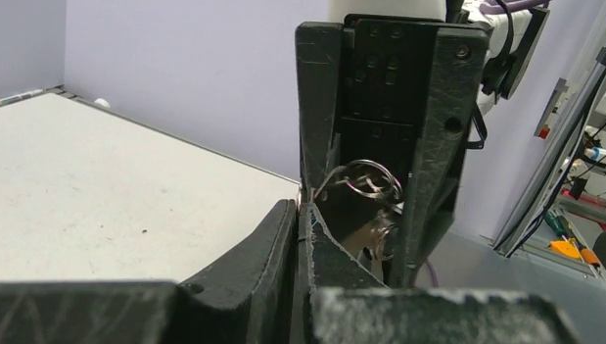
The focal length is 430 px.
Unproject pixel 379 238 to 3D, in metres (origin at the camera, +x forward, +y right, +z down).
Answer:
(0.183, 0.033, 0.029)

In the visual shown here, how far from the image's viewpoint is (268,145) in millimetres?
918

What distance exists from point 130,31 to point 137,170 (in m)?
0.339

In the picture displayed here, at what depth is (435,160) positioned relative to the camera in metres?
0.183

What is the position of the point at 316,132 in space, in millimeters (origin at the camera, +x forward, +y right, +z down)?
(198, 7, -18)

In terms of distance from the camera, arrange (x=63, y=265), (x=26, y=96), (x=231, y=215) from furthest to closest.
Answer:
(x=26, y=96), (x=231, y=215), (x=63, y=265)

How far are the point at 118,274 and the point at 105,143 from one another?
0.349 metres

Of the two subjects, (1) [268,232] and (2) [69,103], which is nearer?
(1) [268,232]

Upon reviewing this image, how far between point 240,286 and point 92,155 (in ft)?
2.513

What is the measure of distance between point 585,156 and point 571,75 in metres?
0.624

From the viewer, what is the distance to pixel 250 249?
99 millimetres

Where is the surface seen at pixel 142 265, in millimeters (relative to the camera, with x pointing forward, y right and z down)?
(560, -209, 121)

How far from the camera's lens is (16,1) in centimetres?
79.6

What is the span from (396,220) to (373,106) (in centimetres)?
6.0

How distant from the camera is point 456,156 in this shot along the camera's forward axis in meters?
0.204

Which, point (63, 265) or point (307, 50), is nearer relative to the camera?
point (307, 50)

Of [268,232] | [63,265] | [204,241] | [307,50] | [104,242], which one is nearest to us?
[268,232]

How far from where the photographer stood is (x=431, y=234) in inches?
7.95

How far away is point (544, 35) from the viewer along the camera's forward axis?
0.723 m

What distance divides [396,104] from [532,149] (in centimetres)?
70.2

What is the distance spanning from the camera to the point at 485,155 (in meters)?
0.821

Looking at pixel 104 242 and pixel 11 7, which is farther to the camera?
pixel 11 7

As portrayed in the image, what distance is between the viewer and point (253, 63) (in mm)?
857
